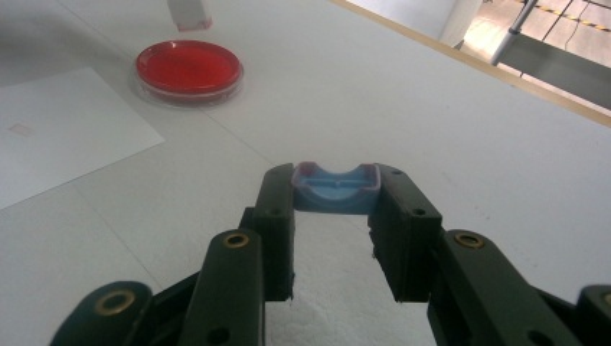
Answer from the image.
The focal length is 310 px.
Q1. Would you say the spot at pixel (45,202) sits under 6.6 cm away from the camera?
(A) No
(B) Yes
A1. A

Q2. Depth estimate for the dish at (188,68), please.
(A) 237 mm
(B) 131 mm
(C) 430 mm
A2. A

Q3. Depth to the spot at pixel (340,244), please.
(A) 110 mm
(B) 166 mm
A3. B

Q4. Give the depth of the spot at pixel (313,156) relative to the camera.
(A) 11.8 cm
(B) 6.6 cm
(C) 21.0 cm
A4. C

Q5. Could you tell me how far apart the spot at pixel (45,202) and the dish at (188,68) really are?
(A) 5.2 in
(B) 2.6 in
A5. A

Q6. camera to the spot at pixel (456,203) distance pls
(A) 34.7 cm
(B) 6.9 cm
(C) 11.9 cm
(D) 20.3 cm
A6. D

